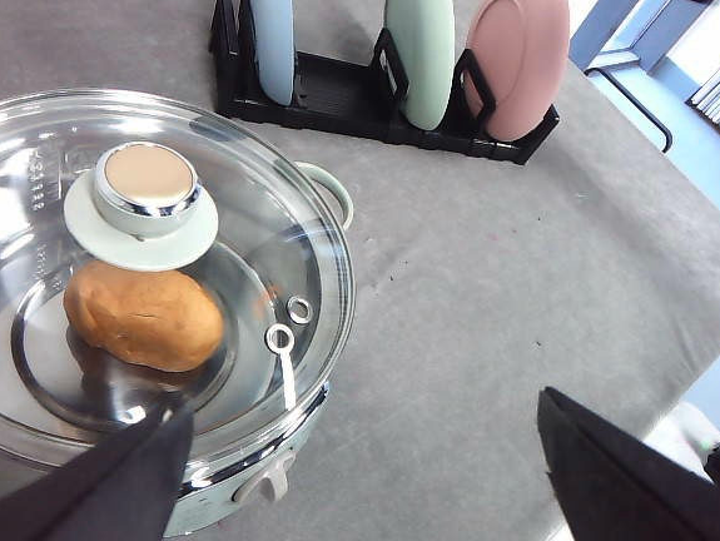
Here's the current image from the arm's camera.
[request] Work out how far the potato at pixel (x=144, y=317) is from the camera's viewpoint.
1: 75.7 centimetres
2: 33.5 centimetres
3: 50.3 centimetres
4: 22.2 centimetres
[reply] 2
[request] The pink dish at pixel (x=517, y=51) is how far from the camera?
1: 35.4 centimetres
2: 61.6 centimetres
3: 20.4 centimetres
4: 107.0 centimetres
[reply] 2
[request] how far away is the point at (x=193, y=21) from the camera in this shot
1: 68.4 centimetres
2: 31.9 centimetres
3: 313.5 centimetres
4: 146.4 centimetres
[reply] 1
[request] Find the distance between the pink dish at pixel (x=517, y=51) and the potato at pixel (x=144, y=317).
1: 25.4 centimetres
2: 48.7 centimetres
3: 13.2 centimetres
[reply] 2
